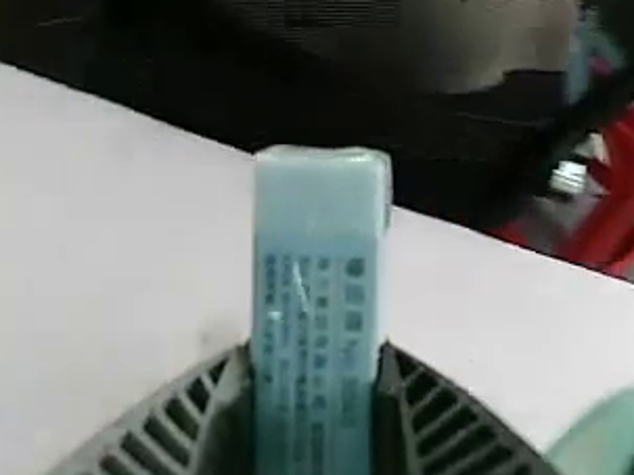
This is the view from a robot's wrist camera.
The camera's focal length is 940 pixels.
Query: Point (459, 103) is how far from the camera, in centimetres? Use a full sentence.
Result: The camera sees point (459, 103) at a depth of 78.7 centimeters.
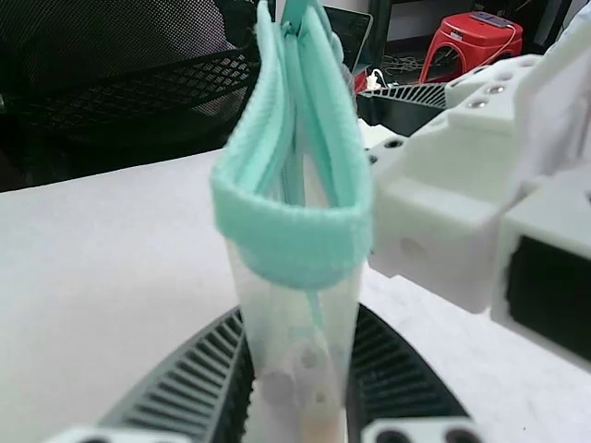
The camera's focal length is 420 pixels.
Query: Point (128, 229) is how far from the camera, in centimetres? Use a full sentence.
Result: The camera sees point (128, 229) at a depth of 33.8 centimeters.
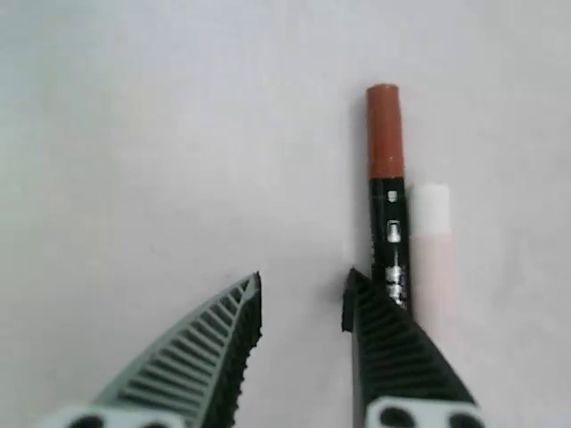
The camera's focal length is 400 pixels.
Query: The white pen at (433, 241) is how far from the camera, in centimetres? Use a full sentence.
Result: The camera sees the white pen at (433, 241) at a depth of 13.6 centimeters.
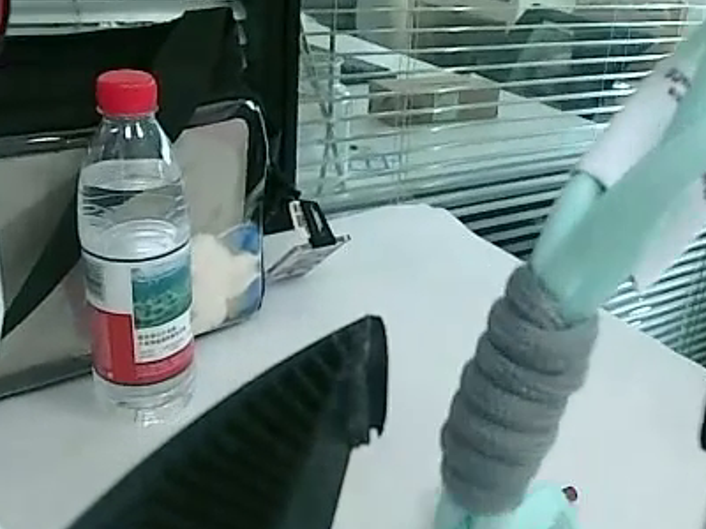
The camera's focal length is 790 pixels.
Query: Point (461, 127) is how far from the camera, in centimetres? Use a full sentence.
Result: The camera sees point (461, 127) at a depth of 93.1 centimeters.
